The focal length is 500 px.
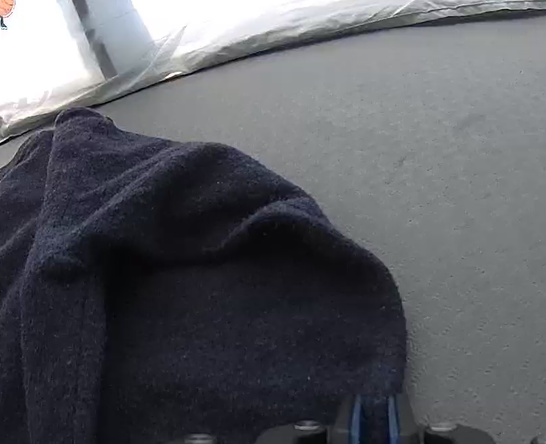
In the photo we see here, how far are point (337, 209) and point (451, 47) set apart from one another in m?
0.21

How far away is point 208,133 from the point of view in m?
0.36

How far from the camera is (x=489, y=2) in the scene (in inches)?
15.82

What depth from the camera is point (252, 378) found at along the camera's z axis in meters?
0.18

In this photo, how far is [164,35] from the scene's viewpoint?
1.580 feet

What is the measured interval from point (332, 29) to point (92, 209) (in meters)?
0.30

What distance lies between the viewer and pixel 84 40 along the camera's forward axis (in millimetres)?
477

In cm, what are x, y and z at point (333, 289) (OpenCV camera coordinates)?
(2.4, 2.7, 19.9)

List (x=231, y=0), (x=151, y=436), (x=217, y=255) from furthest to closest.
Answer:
(x=231, y=0)
(x=217, y=255)
(x=151, y=436)

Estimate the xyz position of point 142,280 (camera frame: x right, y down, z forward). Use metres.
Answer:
(-0.063, 0.026, 0.233)

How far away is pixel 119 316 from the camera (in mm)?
219

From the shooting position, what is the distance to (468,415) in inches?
5.91

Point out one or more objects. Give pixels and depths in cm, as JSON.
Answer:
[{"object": "grey tabletop", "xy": [536, 217], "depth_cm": 20.8}, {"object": "navy sweater", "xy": [113, 285], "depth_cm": 23.0}, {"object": "folded sleeve", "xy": [60, 231], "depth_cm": 23.1}]

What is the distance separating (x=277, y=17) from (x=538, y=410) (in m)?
0.42

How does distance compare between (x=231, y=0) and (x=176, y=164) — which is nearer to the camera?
(x=176, y=164)

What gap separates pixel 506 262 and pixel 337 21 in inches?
12.69

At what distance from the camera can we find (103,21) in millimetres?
461
